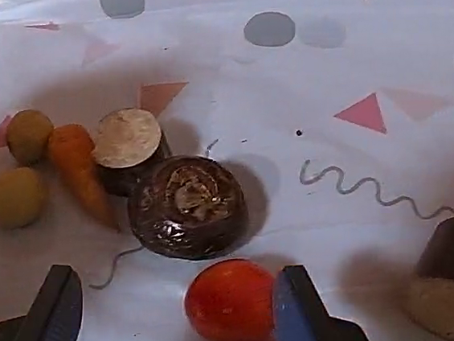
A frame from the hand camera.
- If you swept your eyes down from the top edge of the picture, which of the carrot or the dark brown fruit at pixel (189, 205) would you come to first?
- The carrot.
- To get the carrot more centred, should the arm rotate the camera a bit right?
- No.
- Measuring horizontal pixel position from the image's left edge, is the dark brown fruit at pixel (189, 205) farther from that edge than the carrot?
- Yes.
